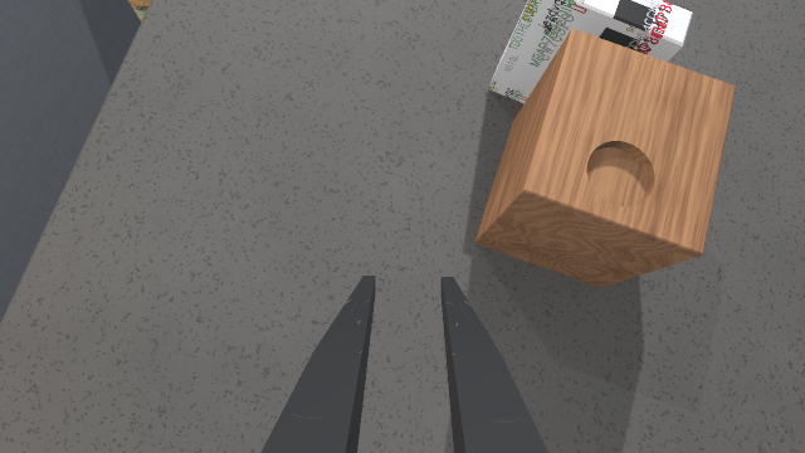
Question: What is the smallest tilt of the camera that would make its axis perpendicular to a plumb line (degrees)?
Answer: roughly 75 degrees

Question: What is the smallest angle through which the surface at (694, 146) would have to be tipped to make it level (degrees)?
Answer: roughly 0 degrees

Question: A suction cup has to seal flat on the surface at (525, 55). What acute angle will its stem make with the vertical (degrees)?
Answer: roughly 90 degrees

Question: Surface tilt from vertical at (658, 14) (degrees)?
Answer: roughly 90 degrees

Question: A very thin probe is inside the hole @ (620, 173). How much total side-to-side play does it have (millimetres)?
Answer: roughly 22 mm

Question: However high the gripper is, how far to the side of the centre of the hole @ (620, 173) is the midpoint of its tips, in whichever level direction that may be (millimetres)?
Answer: roughly 79 mm

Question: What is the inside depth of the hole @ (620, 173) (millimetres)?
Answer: roughly 5 mm

